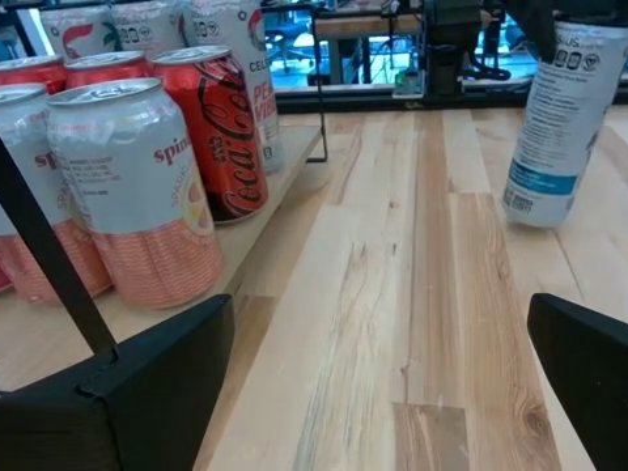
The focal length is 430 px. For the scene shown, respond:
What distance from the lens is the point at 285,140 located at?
1.655 ft

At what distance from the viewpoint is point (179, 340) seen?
0.080 meters

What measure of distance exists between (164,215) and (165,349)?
0.175 meters

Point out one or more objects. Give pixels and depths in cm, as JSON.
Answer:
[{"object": "white can", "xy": [564, 111], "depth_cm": 30.2}]

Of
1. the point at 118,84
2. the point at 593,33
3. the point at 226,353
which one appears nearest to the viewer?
the point at 226,353

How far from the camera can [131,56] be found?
303 mm

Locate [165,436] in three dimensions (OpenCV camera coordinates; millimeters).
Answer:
(-26, 35, 75)

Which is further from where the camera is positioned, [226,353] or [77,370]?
[226,353]

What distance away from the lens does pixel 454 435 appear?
0.228m

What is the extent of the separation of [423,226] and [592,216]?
163 millimetres

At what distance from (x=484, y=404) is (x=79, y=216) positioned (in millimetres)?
262

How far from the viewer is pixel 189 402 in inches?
3.28

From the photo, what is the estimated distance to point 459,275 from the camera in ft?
1.118

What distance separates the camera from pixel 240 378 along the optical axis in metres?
0.281

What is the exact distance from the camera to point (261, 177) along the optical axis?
35.6 cm

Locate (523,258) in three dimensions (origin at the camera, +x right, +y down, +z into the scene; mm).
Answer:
(179, 20, 349)

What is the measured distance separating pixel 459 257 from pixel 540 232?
88mm

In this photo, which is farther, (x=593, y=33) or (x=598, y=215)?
(x=598, y=215)
